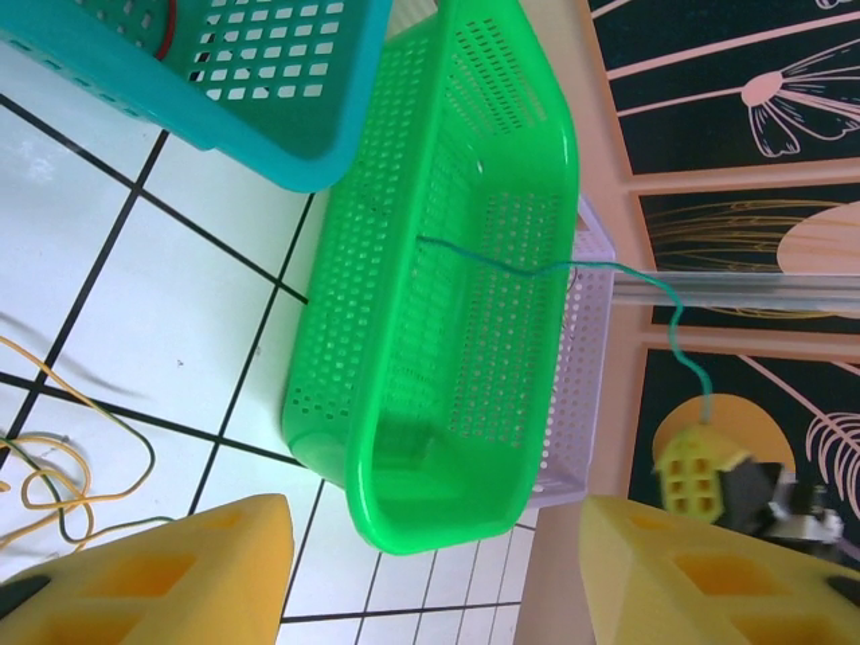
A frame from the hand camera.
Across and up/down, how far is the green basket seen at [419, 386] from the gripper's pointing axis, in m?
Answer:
left 0.01 m, then down 0.19 m
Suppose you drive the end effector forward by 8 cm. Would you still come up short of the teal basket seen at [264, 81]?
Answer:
yes
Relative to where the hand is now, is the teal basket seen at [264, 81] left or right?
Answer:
left
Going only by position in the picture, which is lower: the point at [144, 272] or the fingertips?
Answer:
the fingertips
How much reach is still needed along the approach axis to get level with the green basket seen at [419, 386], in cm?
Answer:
33 cm
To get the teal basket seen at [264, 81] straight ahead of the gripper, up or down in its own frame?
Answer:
up
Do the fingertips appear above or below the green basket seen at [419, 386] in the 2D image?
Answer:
below
